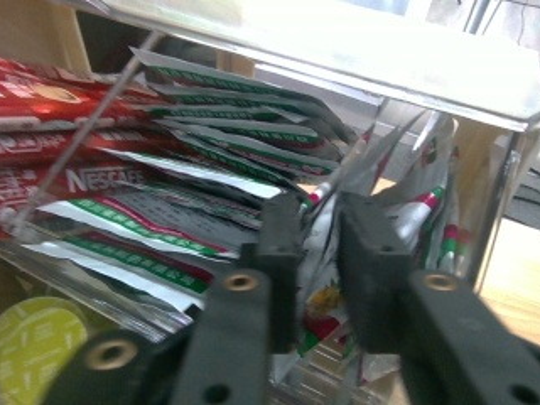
The point at (223, 76) and the white-and-green sachet located at (318, 253) are 7.1 centimeters apart.
Comparing the white-and-green sachet located at (318, 253) and the point at (223, 76), the more distant object is the point at (223, 76).
The distance between the lens and the point at (39, 157) is 12.0 centimeters.
Of the point at (488, 68) and the point at (139, 346), the one with the larger depth is the point at (488, 68).
By my estimate, the point at (48, 252) is 11.7 centimeters from the camera.
From the lens, the point at (102, 243) is about 12.2 centimeters away.
Measured from the camera, the point at (172, 24) is 12.8 centimeters away.
Measured in 3D, the distance from the point at (102, 243) to the point at (139, 346) is 7.4 centimeters.
